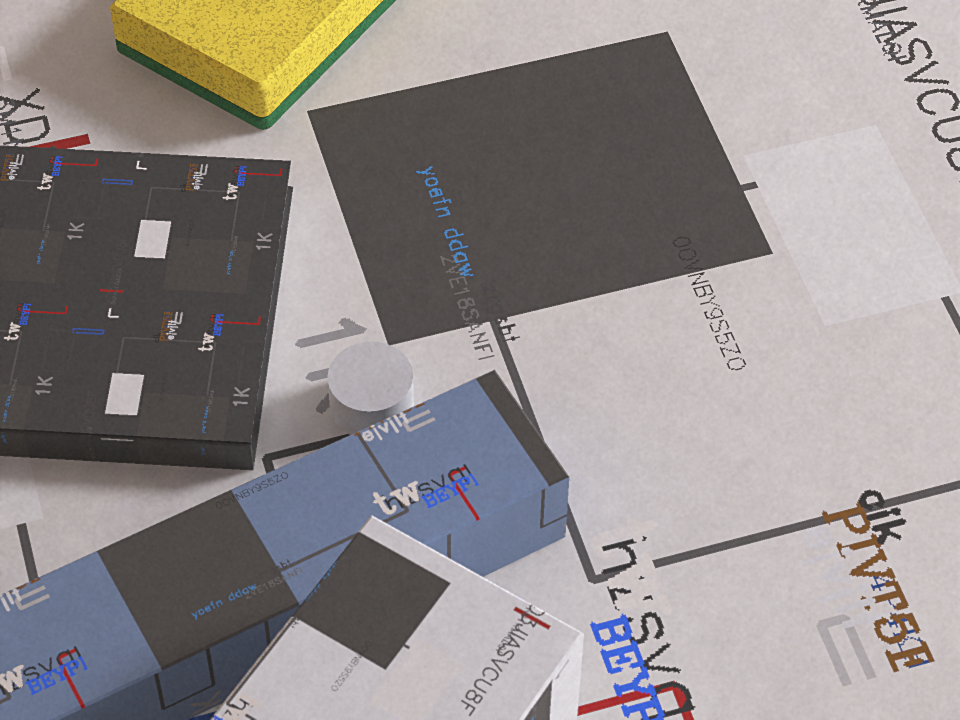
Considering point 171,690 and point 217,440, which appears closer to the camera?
point 171,690

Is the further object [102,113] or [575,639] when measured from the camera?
[102,113]

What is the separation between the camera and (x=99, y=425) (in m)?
0.791

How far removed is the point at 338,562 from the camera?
2.269ft

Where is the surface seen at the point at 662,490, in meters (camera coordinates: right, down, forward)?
(0.060, 0.043, 0.796)

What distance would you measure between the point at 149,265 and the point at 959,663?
30.0 cm

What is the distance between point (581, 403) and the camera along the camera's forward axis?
816 mm

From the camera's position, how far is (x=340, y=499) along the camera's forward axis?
2.456 feet

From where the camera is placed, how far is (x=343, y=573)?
0.690 meters

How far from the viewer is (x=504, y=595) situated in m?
0.686

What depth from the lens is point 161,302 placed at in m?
0.820

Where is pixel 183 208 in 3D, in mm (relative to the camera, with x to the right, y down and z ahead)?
(-103, -53, 844)

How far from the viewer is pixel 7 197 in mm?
847

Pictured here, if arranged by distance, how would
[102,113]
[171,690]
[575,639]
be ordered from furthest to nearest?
[102,113] → [171,690] → [575,639]

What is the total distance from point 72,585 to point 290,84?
0.232m

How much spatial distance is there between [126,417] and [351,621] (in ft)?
0.485

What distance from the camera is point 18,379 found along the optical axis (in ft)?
2.629

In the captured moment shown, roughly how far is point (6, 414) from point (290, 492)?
10.8 cm

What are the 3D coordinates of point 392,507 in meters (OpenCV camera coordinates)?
(-0.027, 0.045, 0.747)

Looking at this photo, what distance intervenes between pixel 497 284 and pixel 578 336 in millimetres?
35

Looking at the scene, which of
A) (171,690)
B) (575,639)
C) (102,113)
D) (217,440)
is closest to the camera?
(575,639)

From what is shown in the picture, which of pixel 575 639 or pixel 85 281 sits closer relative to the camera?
pixel 575 639

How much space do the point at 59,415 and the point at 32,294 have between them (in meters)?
0.051
